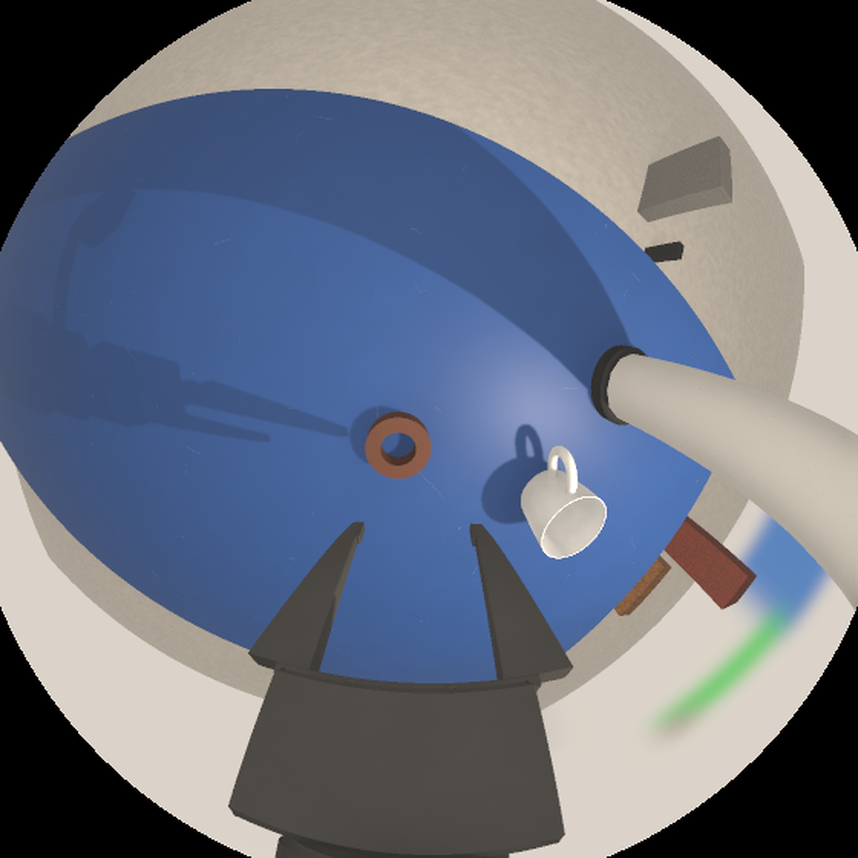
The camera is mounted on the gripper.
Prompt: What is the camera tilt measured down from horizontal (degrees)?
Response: 70

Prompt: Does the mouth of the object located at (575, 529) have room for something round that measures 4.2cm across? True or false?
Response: True

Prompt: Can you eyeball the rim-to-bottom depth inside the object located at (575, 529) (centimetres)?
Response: 6.5

